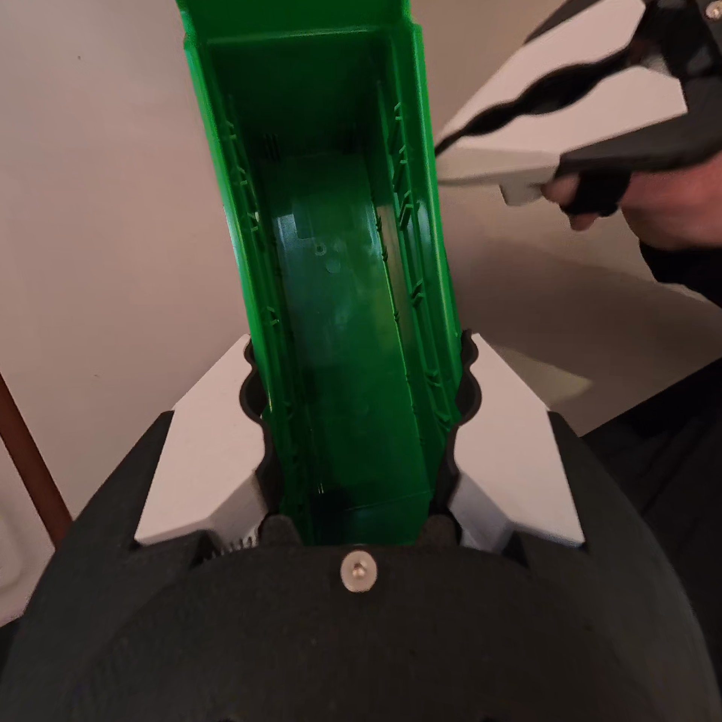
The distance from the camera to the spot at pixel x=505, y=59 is 11.2 in.
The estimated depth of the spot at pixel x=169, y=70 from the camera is 10.1 in.
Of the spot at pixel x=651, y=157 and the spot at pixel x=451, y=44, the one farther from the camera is the spot at pixel x=451, y=44.
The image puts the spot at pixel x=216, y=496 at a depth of 2.5 in.
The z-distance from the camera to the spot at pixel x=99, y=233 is 9.6 in.
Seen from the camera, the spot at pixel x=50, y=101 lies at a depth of 9.6 in.
